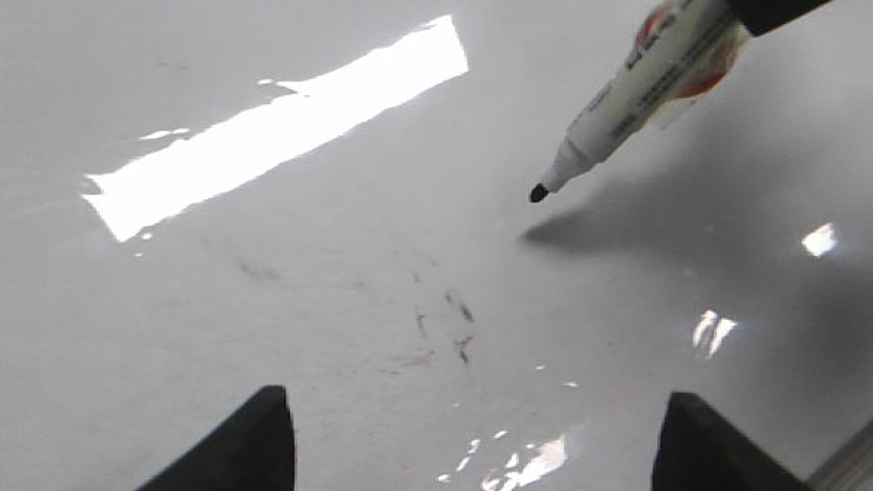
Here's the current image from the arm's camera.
Query: Which way is the marker at pixel <631, 92> from the fingertips, left or right, and how far, in mm?
Result: Best guess: 45 mm to the right.
Query: How far does the arm still need to advance before the fingertips are even with the marker at pixel <631, 92>, in mm?
Result: That'd be 106 mm.
Query: Quick one: in the hand's frame, is the marker at pixel <631, 92> up or down from the tool line, and how far, in mm?
Result: I'd say 37 mm up.
